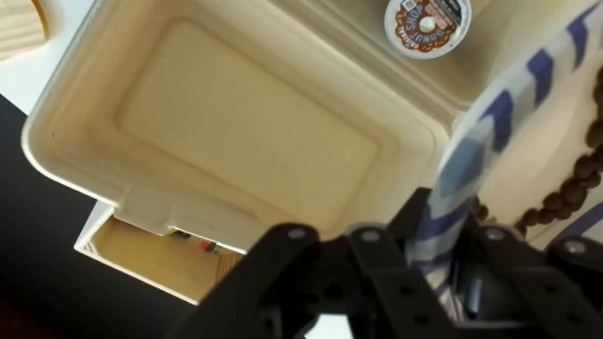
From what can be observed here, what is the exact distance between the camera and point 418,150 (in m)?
0.338

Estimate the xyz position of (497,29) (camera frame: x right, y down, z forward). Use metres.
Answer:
(0.136, -0.097, 0.327)

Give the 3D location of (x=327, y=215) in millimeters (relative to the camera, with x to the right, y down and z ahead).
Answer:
(19, 33, 355)

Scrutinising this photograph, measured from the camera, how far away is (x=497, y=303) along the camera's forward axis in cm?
10.7

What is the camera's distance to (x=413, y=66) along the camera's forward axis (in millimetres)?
302

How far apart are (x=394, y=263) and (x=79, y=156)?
0.216 meters

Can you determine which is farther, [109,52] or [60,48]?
[60,48]

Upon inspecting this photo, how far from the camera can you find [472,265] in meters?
0.126

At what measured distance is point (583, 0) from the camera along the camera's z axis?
28.7cm

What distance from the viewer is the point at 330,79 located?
30.7cm

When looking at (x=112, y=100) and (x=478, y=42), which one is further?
(x=478, y=42)

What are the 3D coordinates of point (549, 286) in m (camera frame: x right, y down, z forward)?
(0.049, 0.023, 0.093)

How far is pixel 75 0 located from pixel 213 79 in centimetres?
10.6

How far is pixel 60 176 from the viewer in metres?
0.259

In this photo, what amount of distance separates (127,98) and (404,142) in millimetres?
182

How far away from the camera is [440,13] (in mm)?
274

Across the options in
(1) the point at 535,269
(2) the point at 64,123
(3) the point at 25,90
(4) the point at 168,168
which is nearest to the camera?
(1) the point at 535,269

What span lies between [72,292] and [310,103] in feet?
2.226

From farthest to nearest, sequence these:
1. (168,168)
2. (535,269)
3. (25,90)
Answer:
(25,90)
(168,168)
(535,269)

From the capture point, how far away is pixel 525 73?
4.52 inches

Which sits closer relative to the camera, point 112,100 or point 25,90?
point 112,100

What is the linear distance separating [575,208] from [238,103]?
205mm

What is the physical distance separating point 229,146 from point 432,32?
0.478ft
